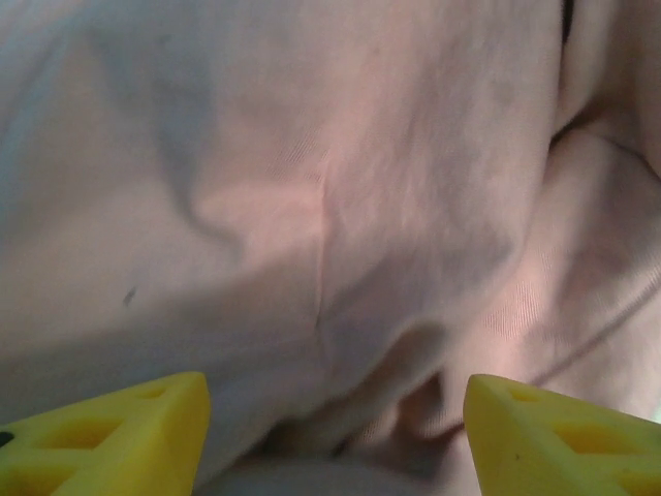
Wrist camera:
What is the current distance between the fingertips and the cloth located at x=338, y=207? (in millimeters) Reply in plain English.
Answer:
Straight-line range from the fingertips to the cloth located at x=338, y=207: 50 millimeters.
